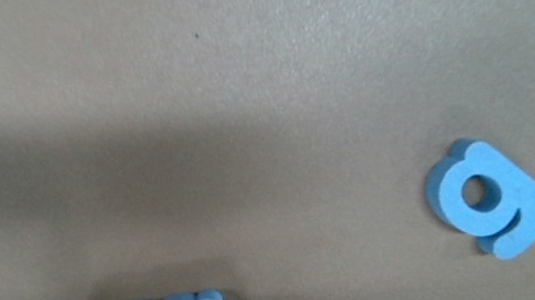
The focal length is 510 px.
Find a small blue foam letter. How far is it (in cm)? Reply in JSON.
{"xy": [509, 218], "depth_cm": 14.2}
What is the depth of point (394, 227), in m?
0.149
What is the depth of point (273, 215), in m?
0.149
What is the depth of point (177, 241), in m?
0.150
